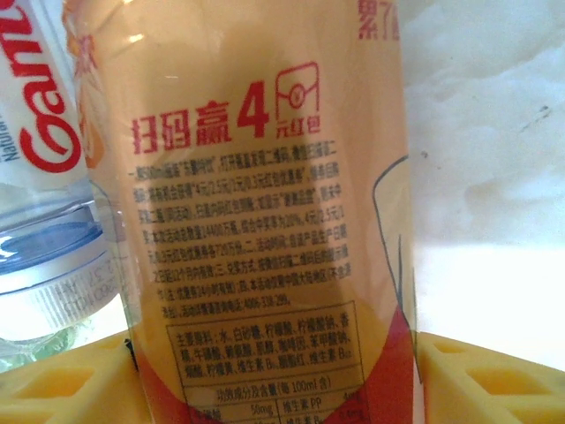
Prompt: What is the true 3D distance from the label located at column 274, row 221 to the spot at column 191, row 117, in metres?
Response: 0.024 metres

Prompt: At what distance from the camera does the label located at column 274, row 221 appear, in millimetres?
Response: 65 millimetres

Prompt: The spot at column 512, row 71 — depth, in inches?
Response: 4.1 inches

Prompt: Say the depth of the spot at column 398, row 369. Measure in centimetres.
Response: 7.4 centimetres

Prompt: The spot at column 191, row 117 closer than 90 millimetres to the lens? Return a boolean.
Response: true

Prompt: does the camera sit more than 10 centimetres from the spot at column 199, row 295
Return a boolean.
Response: false

